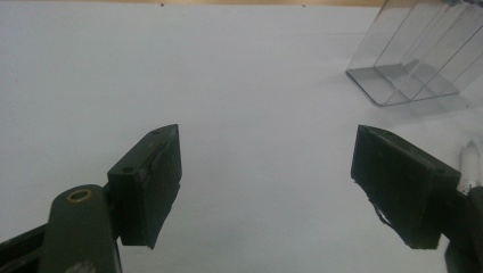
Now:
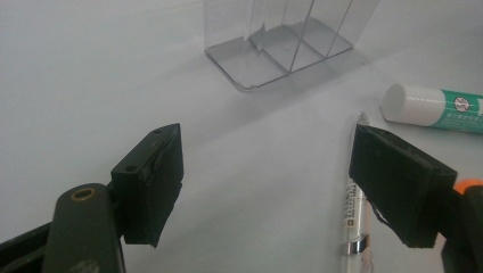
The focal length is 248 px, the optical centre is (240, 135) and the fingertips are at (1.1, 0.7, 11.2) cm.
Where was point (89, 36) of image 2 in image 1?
[261, 45]
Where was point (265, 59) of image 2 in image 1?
[392, 87]
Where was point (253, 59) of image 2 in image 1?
[384, 85]
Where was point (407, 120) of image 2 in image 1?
out of view
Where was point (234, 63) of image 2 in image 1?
[370, 84]
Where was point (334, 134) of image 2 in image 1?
[447, 151]
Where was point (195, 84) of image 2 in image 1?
[340, 94]
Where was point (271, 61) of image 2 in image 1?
[396, 90]
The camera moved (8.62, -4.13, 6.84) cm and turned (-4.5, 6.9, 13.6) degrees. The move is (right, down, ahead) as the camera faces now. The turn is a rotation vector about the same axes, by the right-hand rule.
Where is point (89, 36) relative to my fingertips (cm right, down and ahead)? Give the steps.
Same point in image 1: (261, 45)
Lens distortion: small
Corrected for the turn = (261, 45) rotated by (4.5, -6.9, -13.6) degrees = (207, 23)
Shift in x = 207 − 89 = 118 px
Pixels from centre = 207 − 240 = -33 px
Depth = (focal length × move right − pixels from centre × move ahead) ÷ shift = (248 × 8.62 − (-33) × 6.84) ÷ 118 = (2137.76 − (-225.72)) ÷ 118 = 2363.48 ÷ 118 = 20.0 cm
Right of the camera ≈ -12.3 cm
Down from the camera ≈ -8.1 cm
Offset = (right, down, depth) − fingertips = (-12.3, -8.1, 20.0) − (1.1, 0.7, 11.2) = (-13.4, -8.8, 8.8) cm
If I closed now, would that point be between the fingertips? no
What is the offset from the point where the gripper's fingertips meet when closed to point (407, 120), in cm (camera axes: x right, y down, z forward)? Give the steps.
Same point in image 1: out of view, so can't triangulate
Depth ≈ 16.0 cm
Right of the camera = (x − centre x) × depth ÷ focal length = (407 − 240) × 16.0 ÷ 248 = 10.8 cm
Down from the camera = (y − centre y) × depth ÷ focal length = (120 − 135) × 16.0 ÷ 248 = -1.0 cm
Offset = (right, down, depth) − fingertips = (10.8, -1.0, 16.0) − (1.1, 0.7, 11.2) = (9.7, -1.7, 4.8) cm
If I closed now, would that point be between the fingertips? no
